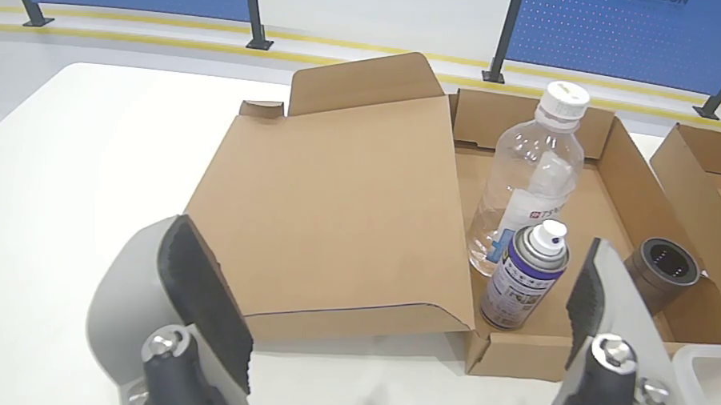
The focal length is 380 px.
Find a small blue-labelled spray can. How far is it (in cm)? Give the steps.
Location: (526, 278)
Endpoints: (502, 257), (550, 288)
Apparent size = √((550 - 502)² + (288 - 257)²) = 57 px
Physical size ≈ 4.0 cm
Depth = focal length · physical size / apparent size = 380 · 4.0 / 57 = 26.7 cm
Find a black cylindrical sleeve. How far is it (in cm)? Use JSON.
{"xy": [663, 268], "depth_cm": 32.4}
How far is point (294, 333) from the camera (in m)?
0.258
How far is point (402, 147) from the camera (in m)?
0.404
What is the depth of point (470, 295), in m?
0.276
